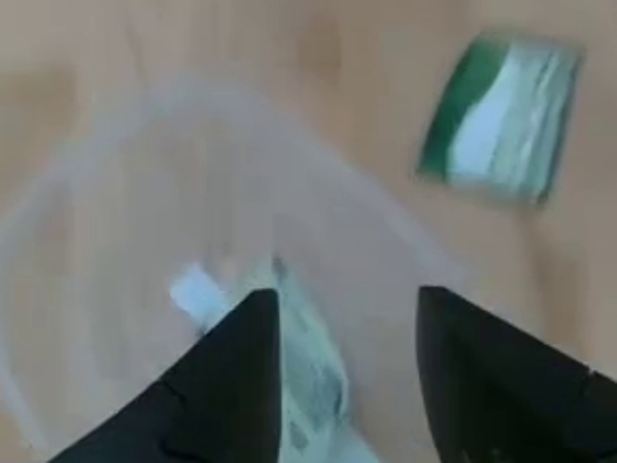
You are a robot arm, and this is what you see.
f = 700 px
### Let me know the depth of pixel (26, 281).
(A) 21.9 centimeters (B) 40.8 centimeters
A

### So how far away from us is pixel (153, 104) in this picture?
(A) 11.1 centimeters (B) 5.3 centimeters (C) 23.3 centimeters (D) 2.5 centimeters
C

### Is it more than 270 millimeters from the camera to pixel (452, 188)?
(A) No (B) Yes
A

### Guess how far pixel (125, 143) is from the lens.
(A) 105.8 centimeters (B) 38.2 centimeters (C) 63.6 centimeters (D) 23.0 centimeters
D

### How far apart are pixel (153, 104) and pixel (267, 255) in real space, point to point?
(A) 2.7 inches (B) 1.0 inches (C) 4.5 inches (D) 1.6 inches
A

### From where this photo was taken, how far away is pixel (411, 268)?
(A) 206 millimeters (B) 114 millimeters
A

